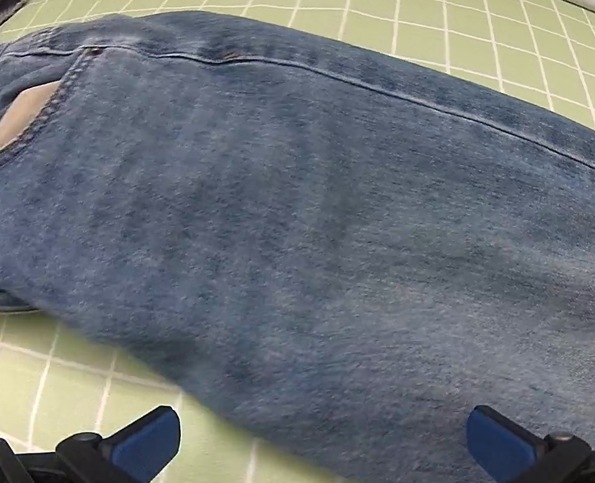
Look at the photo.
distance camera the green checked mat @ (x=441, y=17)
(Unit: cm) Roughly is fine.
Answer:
31 cm
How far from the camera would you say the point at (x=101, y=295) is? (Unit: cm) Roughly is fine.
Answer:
17 cm
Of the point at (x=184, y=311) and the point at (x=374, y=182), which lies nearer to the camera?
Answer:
the point at (x=184, y=311)
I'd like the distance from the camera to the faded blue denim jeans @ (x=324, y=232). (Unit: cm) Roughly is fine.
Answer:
20 cm
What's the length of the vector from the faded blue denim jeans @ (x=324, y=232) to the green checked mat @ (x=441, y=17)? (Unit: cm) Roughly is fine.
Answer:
24 cm
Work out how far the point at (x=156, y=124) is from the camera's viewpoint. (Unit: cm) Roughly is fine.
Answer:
20 cm
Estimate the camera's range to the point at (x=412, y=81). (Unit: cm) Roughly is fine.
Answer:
22 cm
